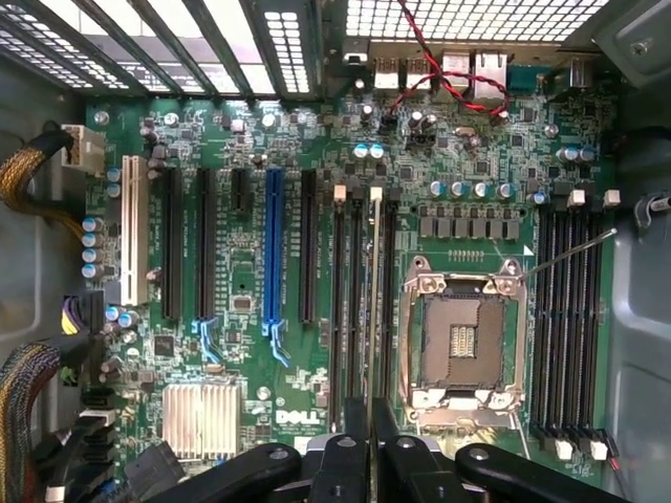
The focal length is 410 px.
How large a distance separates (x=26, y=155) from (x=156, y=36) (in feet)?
0.256

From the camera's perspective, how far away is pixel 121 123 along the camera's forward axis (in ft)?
0.810

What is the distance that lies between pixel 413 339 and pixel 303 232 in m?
0.093

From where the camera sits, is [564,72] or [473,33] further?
[564,72]

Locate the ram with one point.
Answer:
[372,304]

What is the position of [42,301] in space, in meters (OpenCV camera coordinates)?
(-0.160, 0.025, 0.224)

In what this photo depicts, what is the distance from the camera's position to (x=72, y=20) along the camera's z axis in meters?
0.163

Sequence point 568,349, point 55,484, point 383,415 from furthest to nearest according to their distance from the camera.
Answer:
point 568,349, point 55,484, point 383,415

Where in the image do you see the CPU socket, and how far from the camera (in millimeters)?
(460, 340), 252 millimeters

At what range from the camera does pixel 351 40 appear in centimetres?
21.2

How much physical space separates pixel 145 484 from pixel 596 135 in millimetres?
315

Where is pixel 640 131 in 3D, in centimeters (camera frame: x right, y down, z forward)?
(17.0, -6.9, 22.7)

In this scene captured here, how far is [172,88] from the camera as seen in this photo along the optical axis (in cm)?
23.5

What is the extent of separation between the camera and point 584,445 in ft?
0.783

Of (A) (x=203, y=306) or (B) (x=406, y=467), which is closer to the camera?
(B) (x=406, y=467)

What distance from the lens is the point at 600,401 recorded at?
9.97 inches

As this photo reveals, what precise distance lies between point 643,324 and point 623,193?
0.256ft

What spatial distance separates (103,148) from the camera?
24.4 centimetres

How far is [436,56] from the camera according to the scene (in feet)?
0.732
